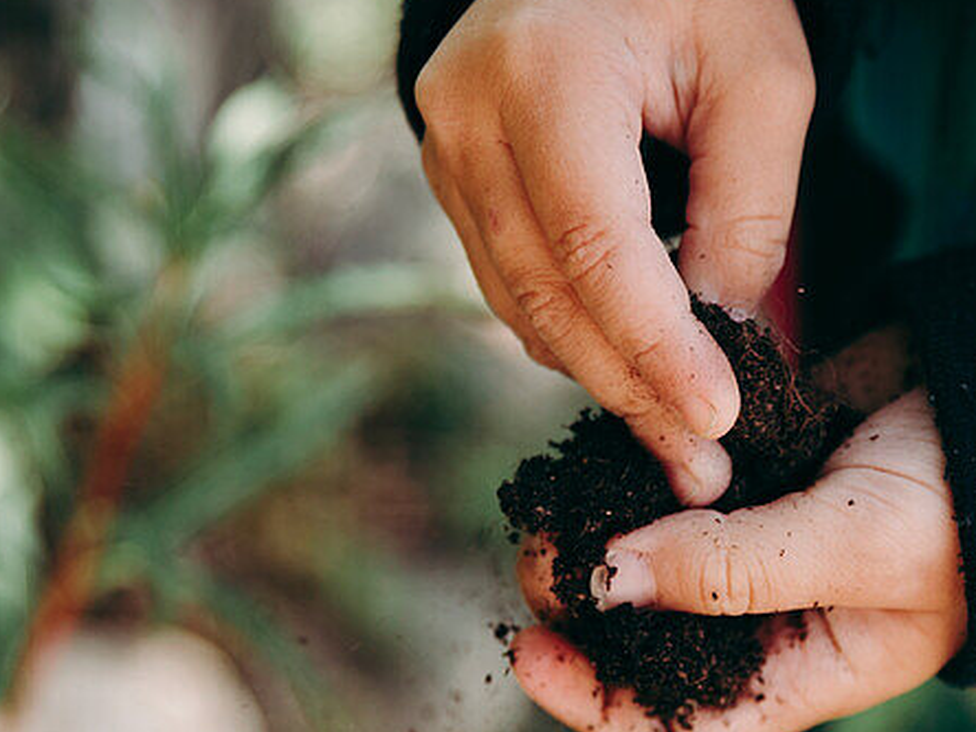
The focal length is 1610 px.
> Checking: how far is the clump of dark soil at [640, 495] from point [467, 122]?
[A] 7.2 cm
[B] 4.9 cm
[C] 10.8 cm
[D] 16.0 cm
A
> Roughly how far is point [610, 113] from point [548, 104] in the actual scene (centimeters)?
1.1 cm
> the camera and the clump of dark soil more than 50 cm apart?
[A] No
[B] Yes
A
> Let me know the depth of point [467, 122].
[A] 19.8 cm
[B] 28.5 cm
B
